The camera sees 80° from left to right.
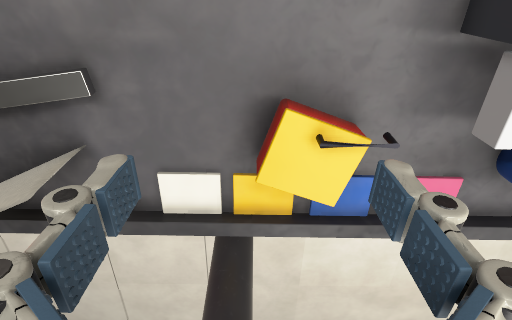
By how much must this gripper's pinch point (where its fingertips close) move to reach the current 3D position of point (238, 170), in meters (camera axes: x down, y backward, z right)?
(0.009, -0.349, -0.028)

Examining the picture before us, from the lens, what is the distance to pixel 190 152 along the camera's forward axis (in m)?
0.473

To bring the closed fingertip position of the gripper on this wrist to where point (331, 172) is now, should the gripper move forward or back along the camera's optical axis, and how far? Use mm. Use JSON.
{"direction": "forward", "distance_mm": 271}

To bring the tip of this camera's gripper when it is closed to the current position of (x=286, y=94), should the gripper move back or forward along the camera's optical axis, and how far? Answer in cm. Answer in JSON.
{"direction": "forward", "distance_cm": 28.8}

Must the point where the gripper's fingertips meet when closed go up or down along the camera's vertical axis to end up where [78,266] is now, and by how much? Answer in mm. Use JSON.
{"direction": "down", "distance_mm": 25}

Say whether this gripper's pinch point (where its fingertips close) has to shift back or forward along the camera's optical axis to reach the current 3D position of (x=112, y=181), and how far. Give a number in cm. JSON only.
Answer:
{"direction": "back", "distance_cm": 2.5}

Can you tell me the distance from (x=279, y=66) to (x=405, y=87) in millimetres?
178

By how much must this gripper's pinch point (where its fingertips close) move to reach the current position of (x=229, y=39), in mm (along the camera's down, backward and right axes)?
(-162, -252, -34)

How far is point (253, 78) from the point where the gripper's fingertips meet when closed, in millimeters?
301

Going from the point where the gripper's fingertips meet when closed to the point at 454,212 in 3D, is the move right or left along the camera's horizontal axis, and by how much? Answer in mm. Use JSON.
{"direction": "right", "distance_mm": 66}

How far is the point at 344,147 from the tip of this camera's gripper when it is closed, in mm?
281

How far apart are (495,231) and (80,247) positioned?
628mm

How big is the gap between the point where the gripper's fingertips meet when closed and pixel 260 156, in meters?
0.302

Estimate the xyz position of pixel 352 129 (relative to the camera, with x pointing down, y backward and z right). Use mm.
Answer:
(-40, -405, 128)

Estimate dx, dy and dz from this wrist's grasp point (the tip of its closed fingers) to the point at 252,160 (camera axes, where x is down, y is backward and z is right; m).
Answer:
(-0.007, -0.340, -0.005)

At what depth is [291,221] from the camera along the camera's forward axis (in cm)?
51.2

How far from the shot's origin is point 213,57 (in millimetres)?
403

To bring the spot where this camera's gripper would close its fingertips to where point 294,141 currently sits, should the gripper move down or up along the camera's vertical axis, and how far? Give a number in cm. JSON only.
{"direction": "up", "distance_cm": 3.2}

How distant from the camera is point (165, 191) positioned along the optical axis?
0.499 m

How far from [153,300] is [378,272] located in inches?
54.58
